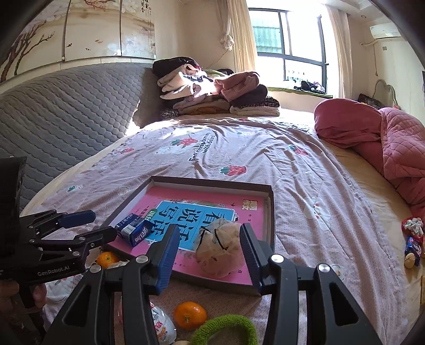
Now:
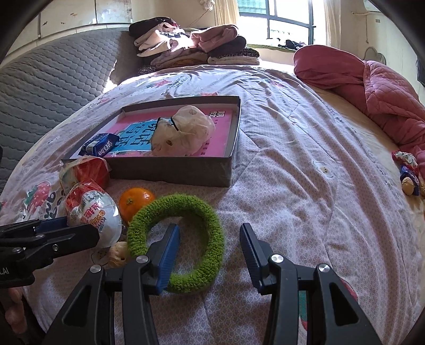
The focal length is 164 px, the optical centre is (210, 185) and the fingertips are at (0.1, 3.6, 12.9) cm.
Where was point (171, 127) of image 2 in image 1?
[216, 244]
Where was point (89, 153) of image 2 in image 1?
[125, 239]
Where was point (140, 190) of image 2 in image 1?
[193, 305]
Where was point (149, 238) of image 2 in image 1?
[207, 340]
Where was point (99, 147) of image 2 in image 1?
[136, 235]
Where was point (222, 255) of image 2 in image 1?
out of view
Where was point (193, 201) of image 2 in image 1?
[238, 320]
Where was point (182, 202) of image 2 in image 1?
[232, 323]
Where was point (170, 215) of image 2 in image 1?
[221, 329]
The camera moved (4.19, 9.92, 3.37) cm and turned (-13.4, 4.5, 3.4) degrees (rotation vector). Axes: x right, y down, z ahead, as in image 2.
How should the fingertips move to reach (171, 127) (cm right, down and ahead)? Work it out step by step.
Same point in image 1: (216, 244)
Lens distortion: too large to triangulate
Depth by eye ≈ 18.7 cm
Right of the camera ≈ -4.9 cm
Down from the camera ≈ -7.2 cm
From the fingertips = (right, down, depth) − fingertips = (-4.9, -7.2, 18.7) − (0.1, 3.6, 12.9) = (-5.0, -10.8, 5.8) cm
If I closed now, would that point be between the fingertips? no
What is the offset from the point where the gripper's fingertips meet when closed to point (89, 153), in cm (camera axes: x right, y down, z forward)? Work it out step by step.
Same point in image 1: (125, 239)
Lens distortion: too large to triangulate
Depth by eye ≈ 21.9 cm
Right of the camera ≈ -20.7 cm
Down from the camera ≈ -5.5 cm
From the fingertips = (right, down, depth) − fingertips = (-20.7, -5.5, 21.9) − (0.1, 3.6, 12.9) = (-20.8, -9.1, 9.0) cm
If I closed now, would that point be between the fingertips? no
